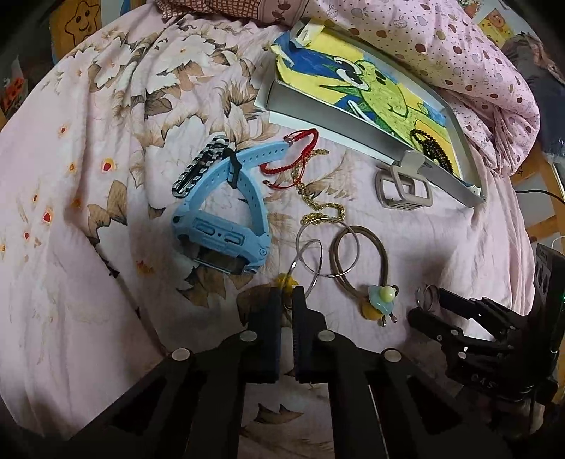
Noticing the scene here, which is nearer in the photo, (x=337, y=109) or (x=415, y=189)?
(x=337, y=109)

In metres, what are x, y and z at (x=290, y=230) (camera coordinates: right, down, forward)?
(0.005, -0.005, 0.150)

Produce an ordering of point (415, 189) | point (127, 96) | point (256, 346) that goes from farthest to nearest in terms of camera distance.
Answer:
point (415, 189) > point (127, 96) > point (256, 346)

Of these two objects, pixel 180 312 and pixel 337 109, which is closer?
pixel 180 312

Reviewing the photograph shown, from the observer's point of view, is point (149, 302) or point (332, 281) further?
point (332, 281)

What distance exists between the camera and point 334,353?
0.069 metres

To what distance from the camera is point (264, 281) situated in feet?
0.436

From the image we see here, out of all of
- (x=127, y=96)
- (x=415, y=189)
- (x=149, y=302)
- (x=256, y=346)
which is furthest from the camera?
(x=415, y=189)

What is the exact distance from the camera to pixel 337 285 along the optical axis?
14.5cm

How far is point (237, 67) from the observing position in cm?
16.3

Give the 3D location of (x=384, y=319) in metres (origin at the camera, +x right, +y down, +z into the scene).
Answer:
(0.078, 0.063, 0.147)

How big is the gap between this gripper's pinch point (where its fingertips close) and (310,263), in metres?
0.030

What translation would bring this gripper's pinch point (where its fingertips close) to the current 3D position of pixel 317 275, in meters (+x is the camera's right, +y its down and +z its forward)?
(0.023, -0.009, 0.013)

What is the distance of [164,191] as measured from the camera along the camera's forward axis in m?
0.127

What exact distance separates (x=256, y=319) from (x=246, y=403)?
0.066m

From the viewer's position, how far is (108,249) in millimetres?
105

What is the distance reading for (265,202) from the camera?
0.496ft

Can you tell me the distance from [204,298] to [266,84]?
219 mm

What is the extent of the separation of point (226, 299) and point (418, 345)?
0.175 meters

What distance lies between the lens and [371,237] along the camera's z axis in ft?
0.544

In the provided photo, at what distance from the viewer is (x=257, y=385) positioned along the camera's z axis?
0.109 m

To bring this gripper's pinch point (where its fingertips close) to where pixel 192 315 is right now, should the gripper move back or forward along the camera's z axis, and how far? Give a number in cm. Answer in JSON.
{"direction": "back", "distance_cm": 2.1}

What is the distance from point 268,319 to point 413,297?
5.73 inches

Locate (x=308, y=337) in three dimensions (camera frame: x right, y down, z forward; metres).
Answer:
(0.010, 0.040, 0.082)

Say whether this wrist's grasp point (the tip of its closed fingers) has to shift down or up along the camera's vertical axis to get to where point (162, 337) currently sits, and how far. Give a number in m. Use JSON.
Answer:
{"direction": "down", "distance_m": 0.020}

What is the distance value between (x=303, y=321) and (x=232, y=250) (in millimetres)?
47

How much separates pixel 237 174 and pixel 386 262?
13.2 centimetres
